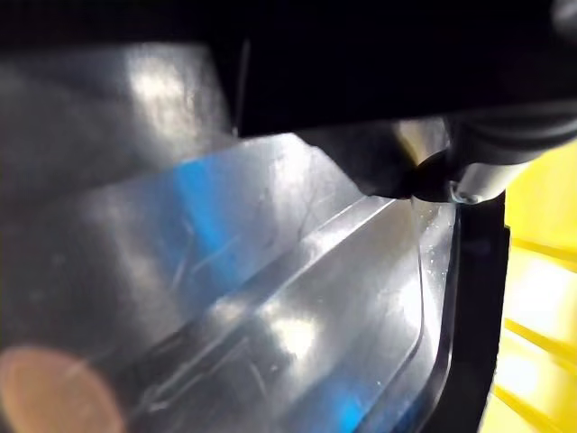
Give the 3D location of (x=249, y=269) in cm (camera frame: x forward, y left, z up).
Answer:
(7.4, 1.2, -1.0)

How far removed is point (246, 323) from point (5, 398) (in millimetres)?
44

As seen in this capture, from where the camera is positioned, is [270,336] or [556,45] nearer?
[556,45]

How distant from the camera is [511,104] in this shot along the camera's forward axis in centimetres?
4.2

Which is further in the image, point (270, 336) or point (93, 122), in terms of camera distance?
point (270, 336)

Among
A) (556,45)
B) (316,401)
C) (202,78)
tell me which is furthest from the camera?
(316,401)

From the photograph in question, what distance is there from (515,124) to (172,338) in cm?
7.5

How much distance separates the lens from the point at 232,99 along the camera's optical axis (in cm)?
6.3

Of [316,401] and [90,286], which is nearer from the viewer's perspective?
[90,286]

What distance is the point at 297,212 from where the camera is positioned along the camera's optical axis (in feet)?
0.265

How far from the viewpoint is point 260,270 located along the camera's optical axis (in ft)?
0.252

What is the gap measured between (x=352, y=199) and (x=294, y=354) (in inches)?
2.05

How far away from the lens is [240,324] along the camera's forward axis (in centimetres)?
7.1

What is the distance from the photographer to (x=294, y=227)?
0.081 metres

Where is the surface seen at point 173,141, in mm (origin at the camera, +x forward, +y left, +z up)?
(58, 25, 19)

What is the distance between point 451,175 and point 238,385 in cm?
7.3

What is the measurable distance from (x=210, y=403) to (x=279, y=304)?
0.028 metres

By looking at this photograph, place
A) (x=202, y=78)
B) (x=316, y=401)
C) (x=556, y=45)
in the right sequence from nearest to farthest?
(x=556, y=45), (x=202, y=78), (x=316, y=401)

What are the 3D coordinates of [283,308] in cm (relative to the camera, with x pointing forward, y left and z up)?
(8.0, 0.3, -2.1)

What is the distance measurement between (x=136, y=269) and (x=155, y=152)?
0.023 m

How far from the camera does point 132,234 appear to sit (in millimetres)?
55

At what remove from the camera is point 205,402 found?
0.066 metres

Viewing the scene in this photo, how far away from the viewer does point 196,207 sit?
0.063 metres
